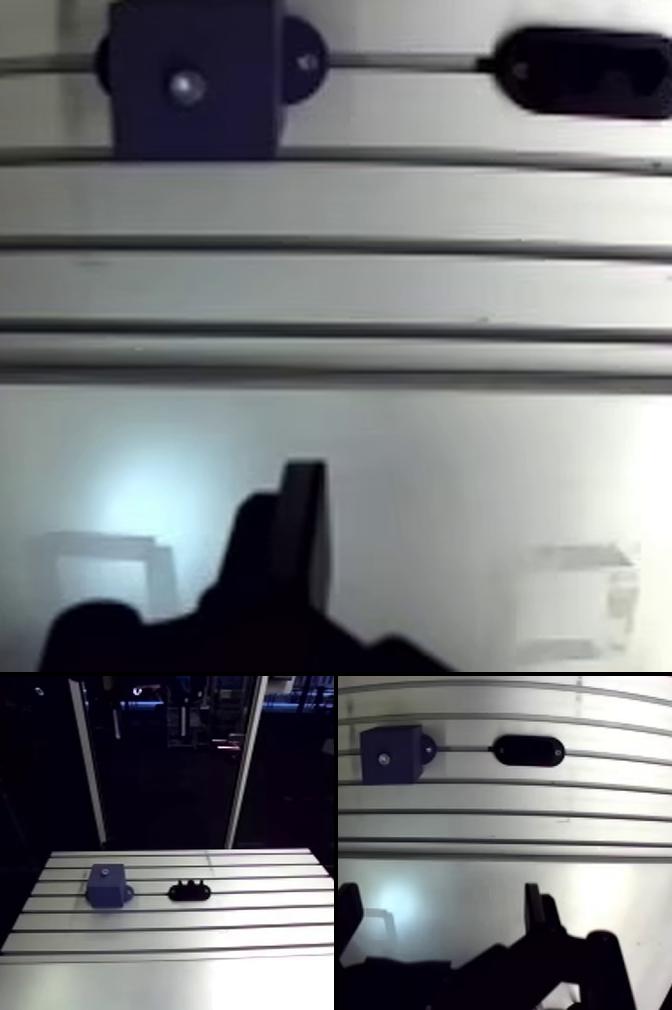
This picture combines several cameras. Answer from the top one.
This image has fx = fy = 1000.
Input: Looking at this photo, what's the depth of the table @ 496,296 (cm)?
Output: About 54.3 centimetres.
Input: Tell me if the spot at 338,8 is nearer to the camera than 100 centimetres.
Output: Yes.
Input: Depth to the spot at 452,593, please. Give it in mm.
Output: About 615 millimetres.
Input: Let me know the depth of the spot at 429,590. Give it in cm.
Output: About 61.4 centimetres.
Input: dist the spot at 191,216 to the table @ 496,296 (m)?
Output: About 0.172 metres.
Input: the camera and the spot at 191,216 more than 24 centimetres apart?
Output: Yes.
